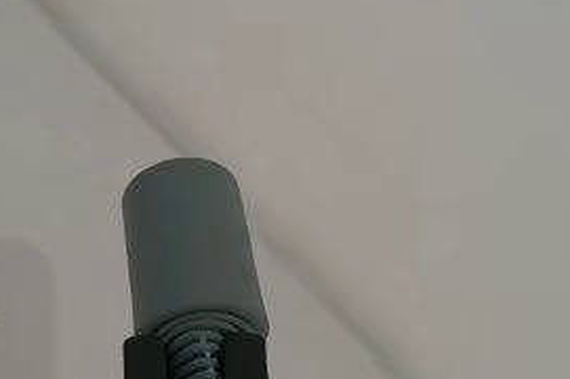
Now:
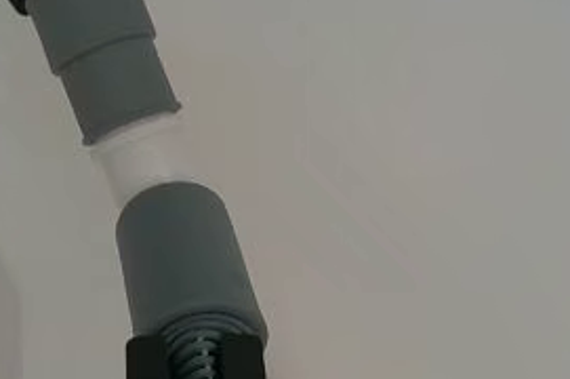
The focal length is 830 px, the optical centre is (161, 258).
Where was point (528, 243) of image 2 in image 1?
[514, 9]
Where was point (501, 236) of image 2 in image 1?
[484, 11]
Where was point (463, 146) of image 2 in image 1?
out of view
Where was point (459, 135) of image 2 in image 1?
out of view
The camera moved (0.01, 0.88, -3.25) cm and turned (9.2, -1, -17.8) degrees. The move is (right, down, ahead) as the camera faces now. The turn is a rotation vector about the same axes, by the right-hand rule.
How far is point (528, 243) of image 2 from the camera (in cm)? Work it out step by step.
Match in image 1: (514, 9)
Lens distortion: small
With the camera's turn undone = (514, 9) rotated by (-9.2, 1, 17.8) degrees = (561, 264)
Disparity in x = 561 - 528 = 33 px
Pixels from centre = 561 - 161 = 400 px
Depth = (focal length · move right - pixels from centre · move ahead) / disparity = (830 · 0.01 - 400 · (-3.25)) / 33 = (8.3 - (-1300)) / 33 = 1308.3 / 33 = 39.6 cm
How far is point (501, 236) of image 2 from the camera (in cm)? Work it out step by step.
Match in image 1: (484, 11)
Lens distortion: small
With the camera's turn undone = (484, 11) rotated by (-9.2, 1, 17.8) degrees = (532, 257)
Disparity in x = 532 - 501 = 31 px
Pixels from centre = 532 - 161 = 371 px
Depth = (focal length · move right - pixels from centre · move ahead) / disparity = (830 · 0.01 - 371 · (-3.25)) / 31 = (8.3 - (-1205.75)) / 31 = 1214.05 / 31 = 39.2 cm
